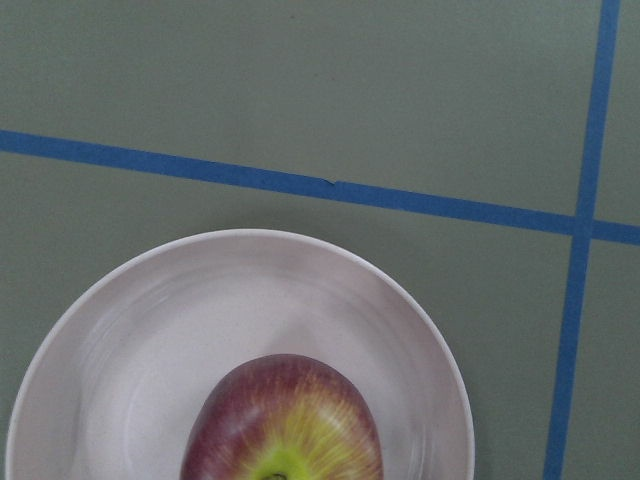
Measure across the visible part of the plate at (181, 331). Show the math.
Real span ≈ 17.6 cm
Edge pixels: (36, 354), (451, 354)
Span in the image = 451 - 36 = 415 px
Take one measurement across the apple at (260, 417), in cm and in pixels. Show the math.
Real span ≈ 6.8 cm
Edge pixels: (198, 417), (372, 417)
Span in the image = 372 - 198 = 174 px
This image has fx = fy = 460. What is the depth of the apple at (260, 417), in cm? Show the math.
Depth = focal length * real span / span in the image = 460 * 6.8 / 174 = 18.0 cm
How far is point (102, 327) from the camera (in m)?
0.205
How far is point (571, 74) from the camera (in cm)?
23.9
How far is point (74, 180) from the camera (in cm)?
21.9
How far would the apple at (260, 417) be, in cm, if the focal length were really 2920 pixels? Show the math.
Depth = focal length * real span / span in the image = 2920 * 6.8 / 174 = 114.1 cm
